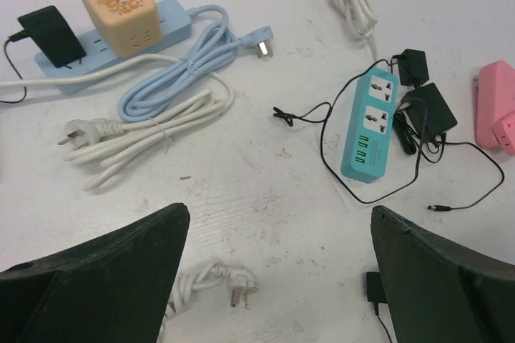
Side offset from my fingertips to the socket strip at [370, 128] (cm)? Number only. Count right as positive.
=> +10.8
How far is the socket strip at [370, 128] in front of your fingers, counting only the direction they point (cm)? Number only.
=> 22.4
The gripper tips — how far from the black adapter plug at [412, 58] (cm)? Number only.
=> 41.3
